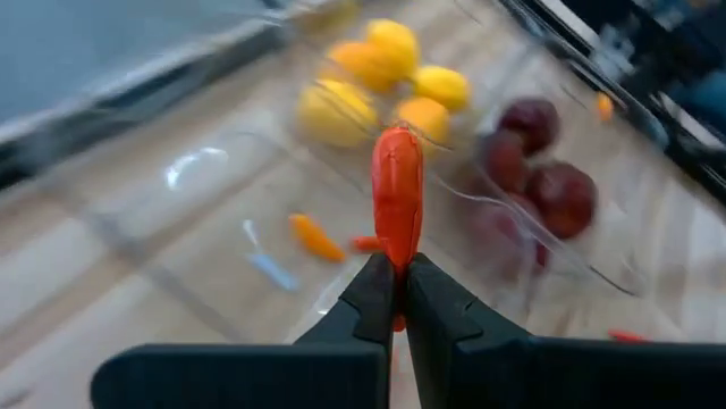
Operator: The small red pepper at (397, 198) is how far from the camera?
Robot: 9.5 cm
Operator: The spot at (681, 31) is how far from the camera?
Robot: 50.3 cm
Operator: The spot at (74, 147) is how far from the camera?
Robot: 25.9 cm
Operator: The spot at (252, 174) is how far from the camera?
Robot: 30.5 cm
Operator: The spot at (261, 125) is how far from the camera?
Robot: 32.8 cm
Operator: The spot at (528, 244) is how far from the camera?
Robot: 31.0 cm
